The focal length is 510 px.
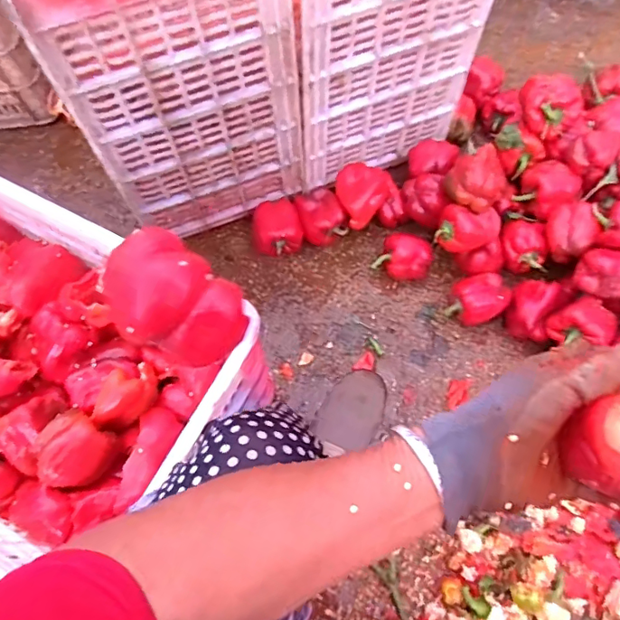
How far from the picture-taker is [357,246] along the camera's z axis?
0.938m

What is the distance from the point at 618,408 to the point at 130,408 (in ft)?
1.622

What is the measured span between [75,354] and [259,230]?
377 mm

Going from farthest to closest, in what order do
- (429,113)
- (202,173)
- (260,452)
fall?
(429,113)
(202,173)
(260,452)

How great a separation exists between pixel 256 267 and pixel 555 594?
0.680 m

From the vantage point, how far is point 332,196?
0.890m

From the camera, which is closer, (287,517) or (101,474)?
(287,517)

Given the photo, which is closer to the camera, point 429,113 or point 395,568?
point 395,568

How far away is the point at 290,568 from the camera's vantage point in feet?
0.860

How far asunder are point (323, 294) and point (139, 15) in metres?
0.505

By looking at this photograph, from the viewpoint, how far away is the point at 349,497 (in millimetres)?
277

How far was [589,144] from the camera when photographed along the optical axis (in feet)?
2.610

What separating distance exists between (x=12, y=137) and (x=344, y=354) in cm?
83.0

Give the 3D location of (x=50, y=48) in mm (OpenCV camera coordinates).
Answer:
(-278, -280, 541)

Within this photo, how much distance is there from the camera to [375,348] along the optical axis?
0.856 meters

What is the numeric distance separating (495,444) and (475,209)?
604mm

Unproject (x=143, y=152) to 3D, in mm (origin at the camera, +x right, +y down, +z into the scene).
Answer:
(-238, -225, 721)

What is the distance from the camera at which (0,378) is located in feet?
1.913

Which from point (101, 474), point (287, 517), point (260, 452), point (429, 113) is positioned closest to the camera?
point (287, 517)

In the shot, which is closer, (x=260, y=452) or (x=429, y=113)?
(x=260, y=452)

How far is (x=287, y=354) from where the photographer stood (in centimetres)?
85.6

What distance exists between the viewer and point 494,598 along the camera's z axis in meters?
0.690

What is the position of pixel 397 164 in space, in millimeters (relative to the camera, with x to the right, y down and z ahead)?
(165, -275, 959)
